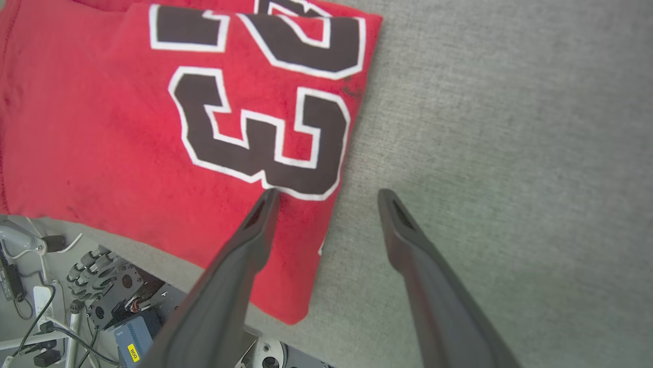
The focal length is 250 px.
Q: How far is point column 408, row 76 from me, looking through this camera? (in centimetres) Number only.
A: 11.3
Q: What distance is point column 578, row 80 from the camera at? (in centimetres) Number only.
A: 9.7
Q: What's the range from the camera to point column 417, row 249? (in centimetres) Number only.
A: 7.7
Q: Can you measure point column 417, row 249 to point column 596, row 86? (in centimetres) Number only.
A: 10.4
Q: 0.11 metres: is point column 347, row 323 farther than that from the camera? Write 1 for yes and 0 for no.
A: 1
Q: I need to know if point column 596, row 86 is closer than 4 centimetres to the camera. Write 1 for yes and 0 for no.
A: 0
